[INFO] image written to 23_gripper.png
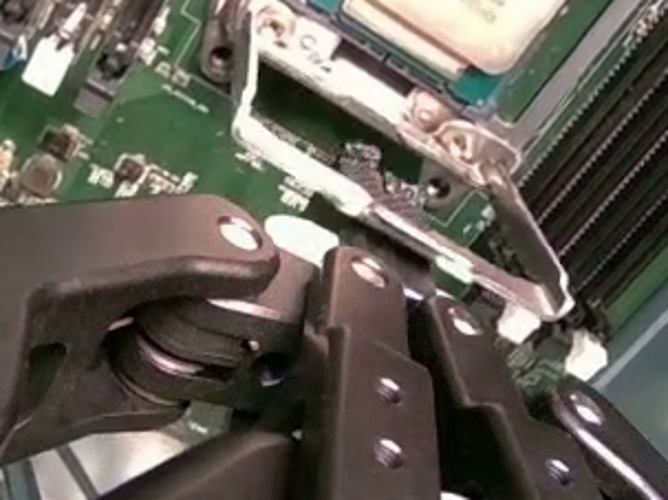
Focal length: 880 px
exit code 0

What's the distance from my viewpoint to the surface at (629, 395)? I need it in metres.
~0.211 m
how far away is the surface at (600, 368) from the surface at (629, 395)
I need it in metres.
~0.013 m
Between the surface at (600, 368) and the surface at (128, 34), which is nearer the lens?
the surface at (128, 34)
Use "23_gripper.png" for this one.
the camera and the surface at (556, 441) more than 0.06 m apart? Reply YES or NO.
YES
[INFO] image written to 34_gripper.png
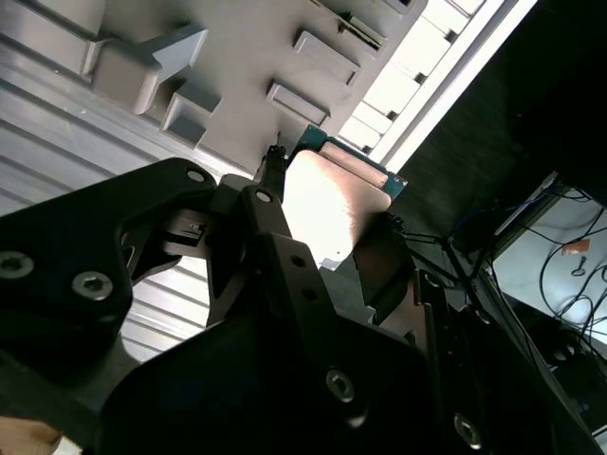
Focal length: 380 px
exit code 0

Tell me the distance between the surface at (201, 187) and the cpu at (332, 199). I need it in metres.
~0.057 m
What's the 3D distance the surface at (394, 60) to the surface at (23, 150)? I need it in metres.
~0.366 m
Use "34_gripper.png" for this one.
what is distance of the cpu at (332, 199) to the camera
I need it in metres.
~0.143 m
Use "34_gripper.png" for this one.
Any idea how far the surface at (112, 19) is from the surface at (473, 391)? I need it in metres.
~0.357 m
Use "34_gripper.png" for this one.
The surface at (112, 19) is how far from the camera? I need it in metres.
~0.303 m
